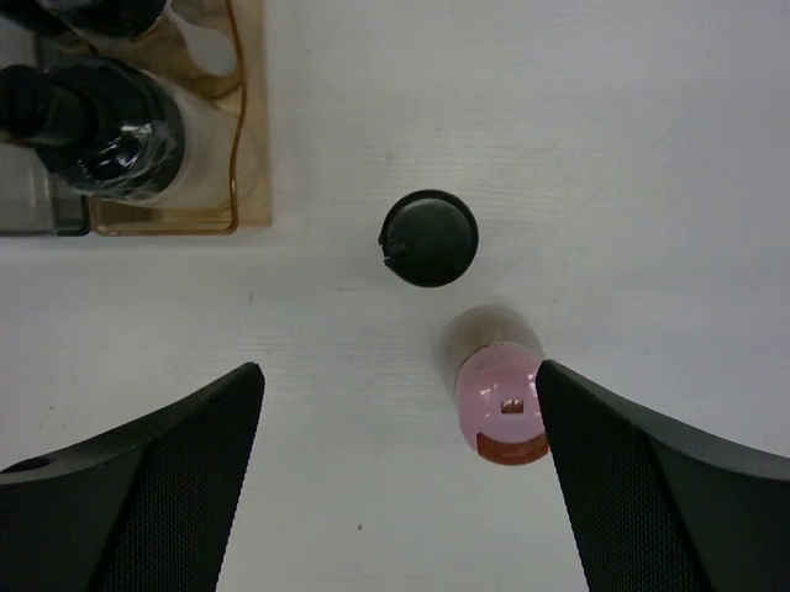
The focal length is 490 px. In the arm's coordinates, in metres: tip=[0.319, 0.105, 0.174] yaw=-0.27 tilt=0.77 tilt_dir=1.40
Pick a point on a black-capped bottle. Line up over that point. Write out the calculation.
Black-capped bottle: at (428, 238)
Going straight down, the gripper lands at: (427, 302)
Error right in the picture: about 0.006 m
Error up in the picture: about 0.038 m
Picture right, in the arm's axes = (cos(yaw), sin(yaw)) = (cos(-0.27), sin(-0.27)) = (0.964, -0.267)
Picture up, in the arm's axes = (-sin(yaw), cos(yaw)) = (0.267, 0.964)
Move = error right * picture right + error up * picture up = 0.006 * (0.964, -0.267) + 0.038 * (0.267, 0.964) = (0.016, 0.035) m
Target = tip + move = (0.319, 0.105) + (0.016, 0.035) = (0.335, 0.140) m
Distance to move = sqrt(0.016^2 + 0.035^2) = 0.038 m
Lined up before the move (within 0.02 m)? 0.038 >= 0.02, so no
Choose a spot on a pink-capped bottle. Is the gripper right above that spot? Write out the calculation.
Pink-capped bottle: at (500, 400)
Going straight down, the gripper lands at: (427, 302)
Error right in the picture: about 0.036 m
Error up in the picture: about -0.030 m
Picture right, in the arm's axes = (cos(yaw), sin(yaw)) = (cos(-0.27), sin(-0.27)) = (0.964, -0.267)
Picture up, in the arm's axes = (-sin(yaw), cos(yaw)) = (0.267, 0.964)
Move = error right * picture right + error up * picture up = 0.036 * (0.964, -0.267) + (-0.030) * (0.267, 0.964) = (0.027, -0.039) m
Target = tip + move = (0.319, 0.105) + (0.027, -0.039) = (0.346, 0.066) m
Distance to move = sqrt(0.027^2 + (-0.039)^2) = 0.047 m
Lined up (within 0.02 m)? 0.047 >= 0.02, so no
